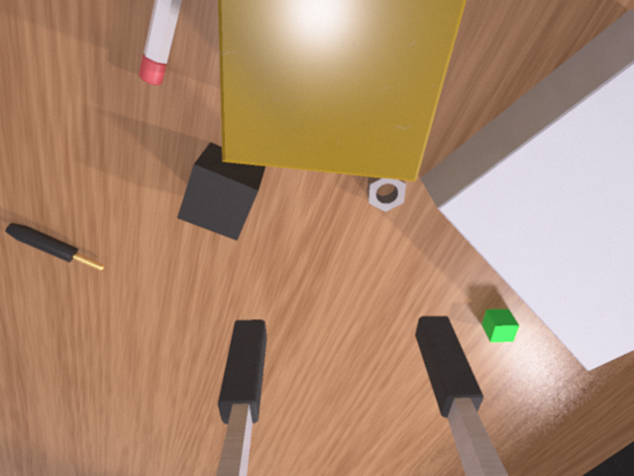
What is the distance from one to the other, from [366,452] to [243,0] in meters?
0.39

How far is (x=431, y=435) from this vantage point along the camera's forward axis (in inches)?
13.69

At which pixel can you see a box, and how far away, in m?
(559,196), 0.172 m

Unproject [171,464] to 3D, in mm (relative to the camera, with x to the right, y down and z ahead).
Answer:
(-148, 231, 375)

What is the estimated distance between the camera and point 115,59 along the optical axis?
0.17m

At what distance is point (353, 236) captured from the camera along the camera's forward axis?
8.93 inches

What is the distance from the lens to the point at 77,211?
217 mm

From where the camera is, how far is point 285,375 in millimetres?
299

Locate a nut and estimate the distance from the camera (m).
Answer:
[387, 198], 0.208 m

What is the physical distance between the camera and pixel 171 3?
6.04 inches

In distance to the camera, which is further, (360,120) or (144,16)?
(144,16)

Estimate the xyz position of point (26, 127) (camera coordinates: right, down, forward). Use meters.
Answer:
(-0.150, -0.057, 0.190)

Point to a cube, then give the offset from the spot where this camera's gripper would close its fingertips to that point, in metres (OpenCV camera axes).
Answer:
(220, 193), offset (-0.054, -0.048, 0.068)

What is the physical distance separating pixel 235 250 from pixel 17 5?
15.3 cm

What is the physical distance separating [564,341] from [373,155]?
19.6 cm

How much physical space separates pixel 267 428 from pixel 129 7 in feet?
1.09

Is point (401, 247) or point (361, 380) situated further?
point (361, 380)

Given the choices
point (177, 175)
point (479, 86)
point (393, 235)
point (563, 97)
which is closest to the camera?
point (563, 97)

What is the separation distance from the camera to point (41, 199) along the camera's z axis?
213 mm

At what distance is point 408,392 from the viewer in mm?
311

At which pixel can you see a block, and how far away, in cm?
[333, 82], 10.1 cm

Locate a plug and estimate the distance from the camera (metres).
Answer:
[49,244], 0.219 metres
